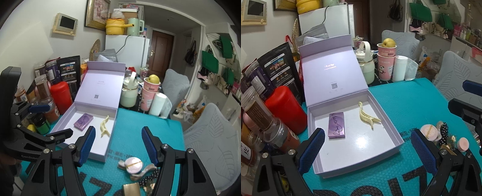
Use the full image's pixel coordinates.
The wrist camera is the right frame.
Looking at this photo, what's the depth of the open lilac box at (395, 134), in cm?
around 26.2 centimeters

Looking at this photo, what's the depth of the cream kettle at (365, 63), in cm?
around 42.5 centimeters

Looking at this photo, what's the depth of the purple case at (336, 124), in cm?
around 32.0 centimeters

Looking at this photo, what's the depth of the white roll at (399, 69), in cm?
around 46.2 centimeters

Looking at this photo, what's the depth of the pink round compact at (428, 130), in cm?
around 24.9 centimeters

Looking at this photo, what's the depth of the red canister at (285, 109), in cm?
around 24.8 centimeters

